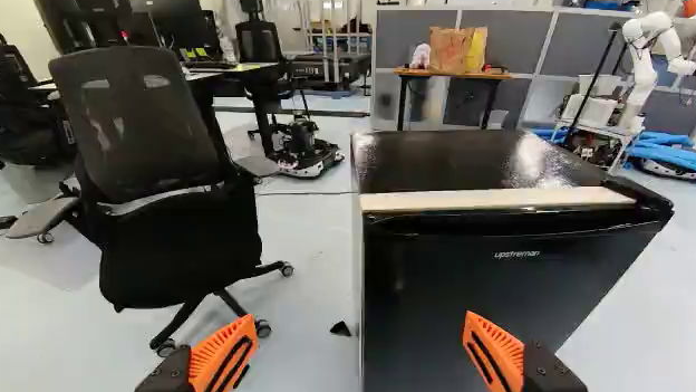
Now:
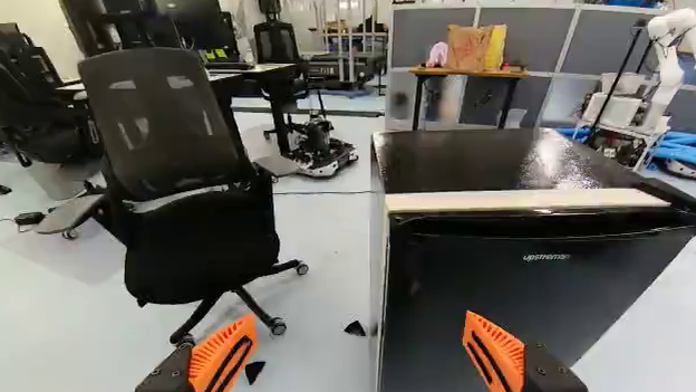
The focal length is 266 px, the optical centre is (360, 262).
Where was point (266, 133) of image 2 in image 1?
[249, 133]
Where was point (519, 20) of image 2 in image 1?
[499, 23]
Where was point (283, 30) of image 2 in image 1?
[266, 30]
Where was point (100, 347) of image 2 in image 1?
[78, 355]
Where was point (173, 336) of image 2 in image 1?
[154, 341]
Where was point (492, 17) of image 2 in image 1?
[473, 19]
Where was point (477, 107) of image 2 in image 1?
[460, 108]
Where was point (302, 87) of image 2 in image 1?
[286, 87]
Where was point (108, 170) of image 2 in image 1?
[82, 171]
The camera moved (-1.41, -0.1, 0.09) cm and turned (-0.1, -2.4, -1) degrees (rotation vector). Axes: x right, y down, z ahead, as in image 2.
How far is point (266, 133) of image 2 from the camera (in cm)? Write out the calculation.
Same point in image 1: (249, 133)
Lens distortion: small
Without the rotation = (249, 133) rotated by (0.1, 2.4, 1) degrees = (264, 133)
Shift in x = 264 − 266 = -2 px, too small to triangulate
Depth by eye ≈ 317.6 cm
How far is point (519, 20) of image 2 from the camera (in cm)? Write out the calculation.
Same point in image 1: (499, 23)
Lens distortion: too large to triangulate
Depth by eye ≈ 227.4 cm
